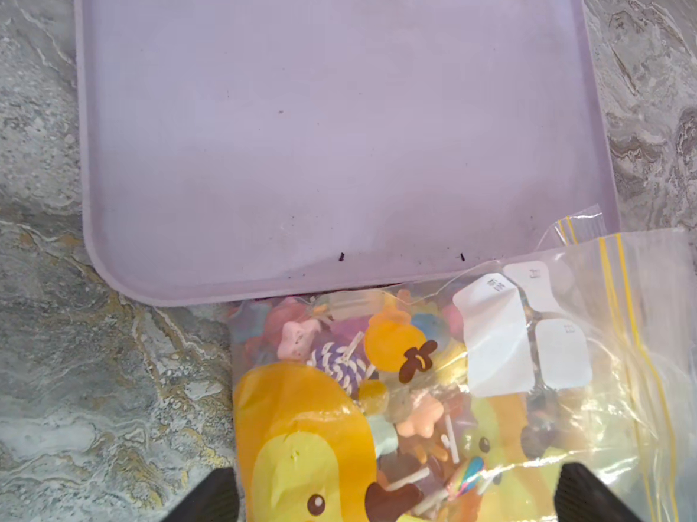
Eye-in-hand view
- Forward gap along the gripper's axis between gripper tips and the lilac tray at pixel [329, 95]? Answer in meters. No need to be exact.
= 0.20
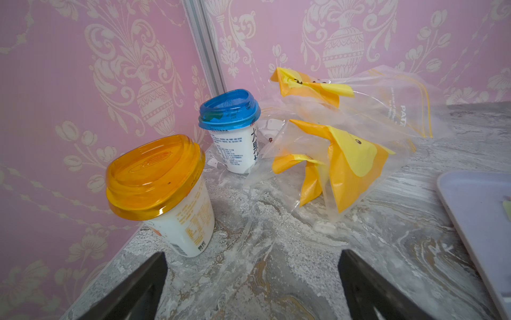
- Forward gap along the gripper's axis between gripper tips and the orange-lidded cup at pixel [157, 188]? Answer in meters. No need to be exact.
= 0.06
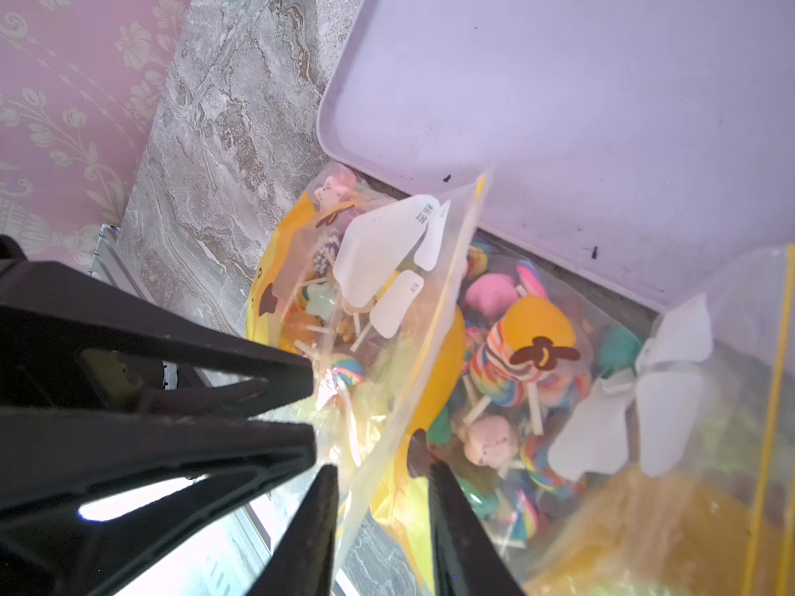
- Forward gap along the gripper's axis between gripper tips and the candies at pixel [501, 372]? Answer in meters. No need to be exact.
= 0.05
